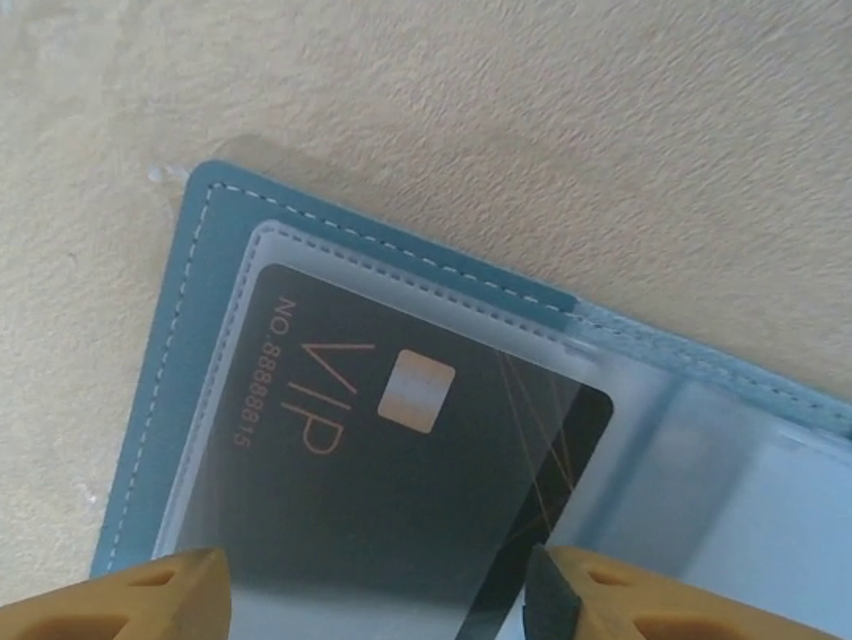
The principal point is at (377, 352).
Please determine the vector pointing from the gripper's fingertips to the credit card, with components in metres along the camera axes (x right, y down, z forward).
Answer:
(0.002, -0.017, 0.004)
